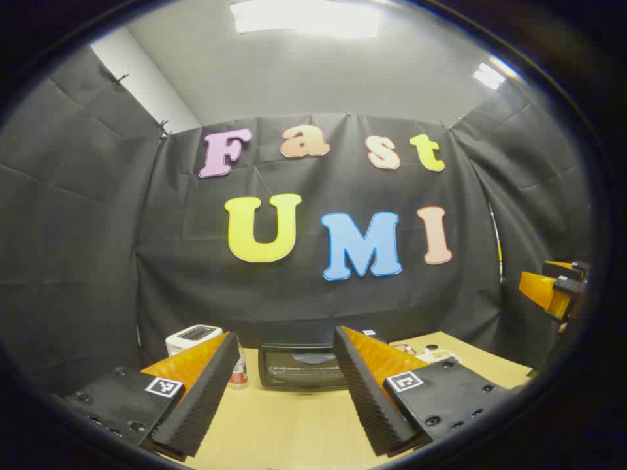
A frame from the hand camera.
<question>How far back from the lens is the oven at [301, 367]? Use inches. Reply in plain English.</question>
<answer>Close to 18.3 inches.</answer>
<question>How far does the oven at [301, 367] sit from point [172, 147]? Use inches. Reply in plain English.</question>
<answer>That's roughly 58.3 inches.</answer>
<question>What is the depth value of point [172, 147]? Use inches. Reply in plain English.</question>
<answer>39.8 inches or so.</answer>
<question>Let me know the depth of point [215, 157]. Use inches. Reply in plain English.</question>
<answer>39.9 inches from the camera.</answer>
